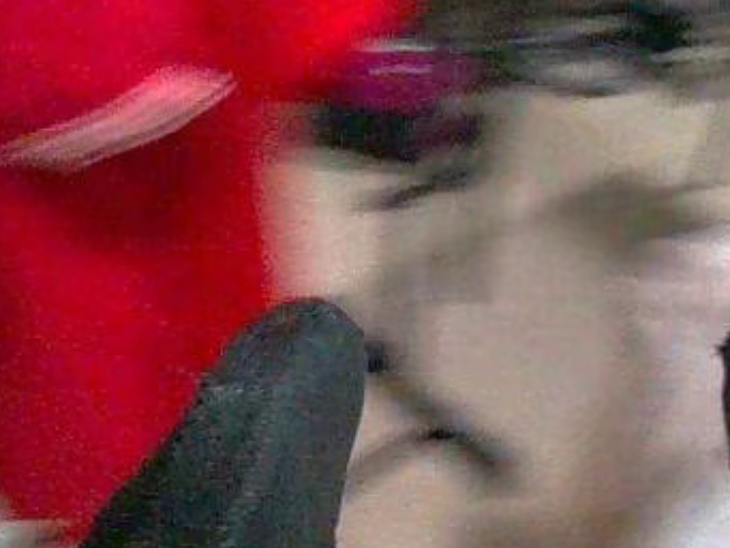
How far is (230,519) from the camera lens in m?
0.06

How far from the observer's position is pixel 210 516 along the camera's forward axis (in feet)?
0.21

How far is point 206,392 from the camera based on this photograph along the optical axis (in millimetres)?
77

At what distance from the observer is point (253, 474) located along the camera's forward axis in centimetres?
6.9

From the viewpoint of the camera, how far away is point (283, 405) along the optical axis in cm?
7.6

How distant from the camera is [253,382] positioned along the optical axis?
79 millimetres

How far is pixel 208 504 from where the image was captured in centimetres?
6.5

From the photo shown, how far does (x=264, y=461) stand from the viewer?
7.0 cm
